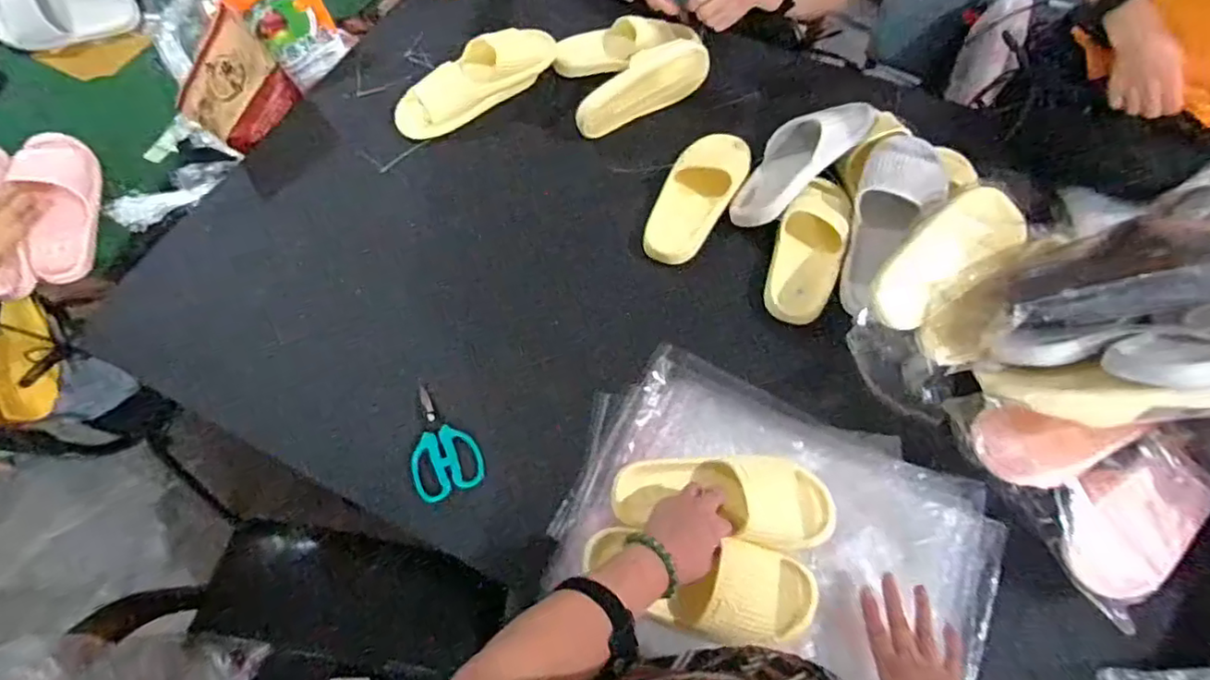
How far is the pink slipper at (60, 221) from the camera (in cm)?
90.6
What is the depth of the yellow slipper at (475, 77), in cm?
96.6
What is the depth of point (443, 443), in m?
0.745
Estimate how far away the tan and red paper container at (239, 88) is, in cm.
95.8
